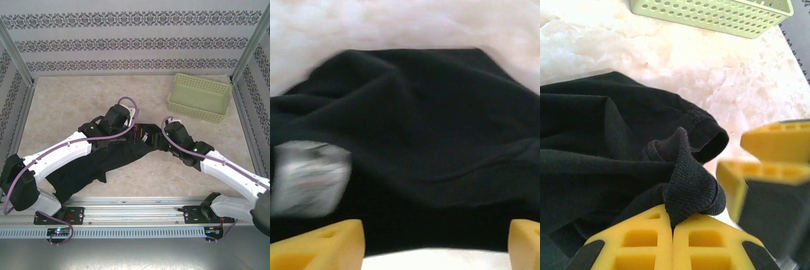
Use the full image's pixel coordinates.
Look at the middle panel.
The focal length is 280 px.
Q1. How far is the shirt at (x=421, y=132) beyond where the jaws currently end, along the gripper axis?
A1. Approx. 11.5 cm.

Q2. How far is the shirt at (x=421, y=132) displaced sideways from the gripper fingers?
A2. For the shirt at (x=421, y=132): 1.0 cm left.

